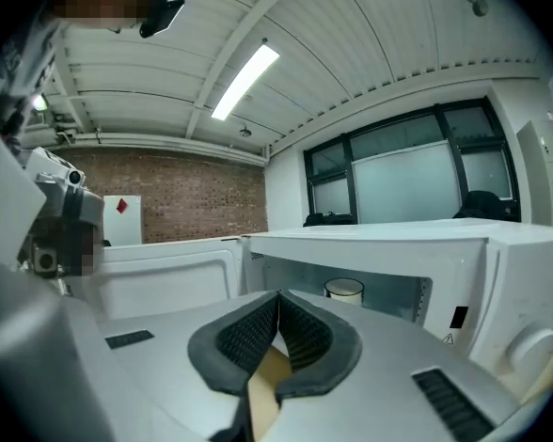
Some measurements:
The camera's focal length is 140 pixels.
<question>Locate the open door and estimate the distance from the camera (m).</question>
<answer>(168, 274), 0.21m</answer>
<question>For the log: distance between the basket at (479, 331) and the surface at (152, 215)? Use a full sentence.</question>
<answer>I can't find the basket in this picture.</answer>
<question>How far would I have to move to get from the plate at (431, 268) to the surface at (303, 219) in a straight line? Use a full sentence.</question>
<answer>I can't spot any plate.</answer>
